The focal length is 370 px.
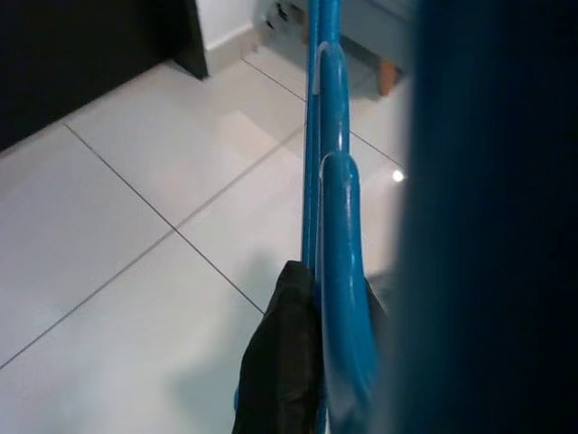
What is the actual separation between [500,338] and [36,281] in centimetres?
96.2

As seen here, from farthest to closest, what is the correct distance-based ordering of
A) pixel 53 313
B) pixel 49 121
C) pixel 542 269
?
pixel 49 121, pixel 53 313, pixel 542 269

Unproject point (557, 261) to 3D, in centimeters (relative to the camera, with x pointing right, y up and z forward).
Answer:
(5.6, -1.0, 7.8)

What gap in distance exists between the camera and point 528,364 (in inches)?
2.65

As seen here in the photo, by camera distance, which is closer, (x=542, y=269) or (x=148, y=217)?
(x=542, y=269)

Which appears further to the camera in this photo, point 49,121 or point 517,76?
point 49,121

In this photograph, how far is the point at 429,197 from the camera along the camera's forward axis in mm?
122

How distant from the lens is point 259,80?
1.140m

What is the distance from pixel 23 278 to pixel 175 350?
379mm

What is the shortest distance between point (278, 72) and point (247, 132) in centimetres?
26.8

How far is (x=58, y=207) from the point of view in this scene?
2.906 ft

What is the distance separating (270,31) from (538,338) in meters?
1.304

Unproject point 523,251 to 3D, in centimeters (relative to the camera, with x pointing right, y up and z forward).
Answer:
(4.8, -0.7, 7.6)

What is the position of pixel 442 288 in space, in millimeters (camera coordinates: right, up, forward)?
(35, -17, 87)

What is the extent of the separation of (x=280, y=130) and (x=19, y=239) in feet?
2.281

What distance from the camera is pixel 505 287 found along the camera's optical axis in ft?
0.244

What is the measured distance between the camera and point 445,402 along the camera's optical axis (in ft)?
0.236

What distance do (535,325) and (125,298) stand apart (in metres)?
0.859

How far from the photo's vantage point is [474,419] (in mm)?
68

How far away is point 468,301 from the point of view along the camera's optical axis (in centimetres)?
7.9

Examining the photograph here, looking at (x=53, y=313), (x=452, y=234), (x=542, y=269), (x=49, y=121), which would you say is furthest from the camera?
(x=49, y=121)

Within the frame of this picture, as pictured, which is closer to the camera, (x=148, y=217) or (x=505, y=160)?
(x=505, y=160)

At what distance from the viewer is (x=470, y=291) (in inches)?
3.14
